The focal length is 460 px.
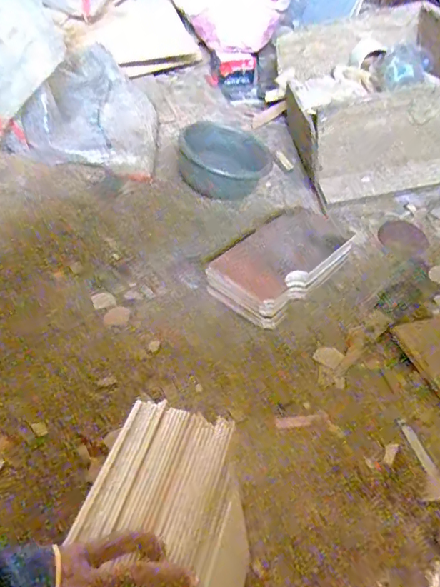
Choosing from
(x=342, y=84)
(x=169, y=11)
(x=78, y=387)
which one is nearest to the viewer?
(x=78, y=387)

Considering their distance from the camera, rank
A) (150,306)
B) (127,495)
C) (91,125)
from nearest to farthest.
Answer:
1. (127,495)
2. (150,306)
3. (91,125)

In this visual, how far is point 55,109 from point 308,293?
0.650 m

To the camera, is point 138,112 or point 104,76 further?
point 138,112

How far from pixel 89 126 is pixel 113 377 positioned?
2.105 ft

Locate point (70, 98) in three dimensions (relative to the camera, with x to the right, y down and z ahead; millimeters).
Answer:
(-313, -407, 965)

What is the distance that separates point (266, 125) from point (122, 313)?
66.5cm

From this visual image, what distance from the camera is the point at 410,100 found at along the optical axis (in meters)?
0.895

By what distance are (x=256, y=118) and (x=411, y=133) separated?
425 millimetres

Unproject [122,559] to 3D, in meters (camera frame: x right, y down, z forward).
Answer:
(-0.073, 0.200, 0.347)

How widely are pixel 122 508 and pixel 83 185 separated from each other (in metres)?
0.711

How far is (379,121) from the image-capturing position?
902mm

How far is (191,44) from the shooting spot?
1708mm

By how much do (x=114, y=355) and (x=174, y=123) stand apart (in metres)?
0.617

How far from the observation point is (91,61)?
1.075m

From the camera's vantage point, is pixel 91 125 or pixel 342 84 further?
pixel 342 84

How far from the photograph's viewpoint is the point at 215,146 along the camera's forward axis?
98.4cm

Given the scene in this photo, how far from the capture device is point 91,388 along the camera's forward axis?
67.0cm

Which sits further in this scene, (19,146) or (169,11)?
(169,11)

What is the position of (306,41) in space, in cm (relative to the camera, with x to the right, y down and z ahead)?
(22.6, -65.6, 119.8)

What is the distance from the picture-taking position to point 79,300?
745 mm

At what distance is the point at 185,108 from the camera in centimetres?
107.5

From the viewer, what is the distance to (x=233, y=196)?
0.943 metres
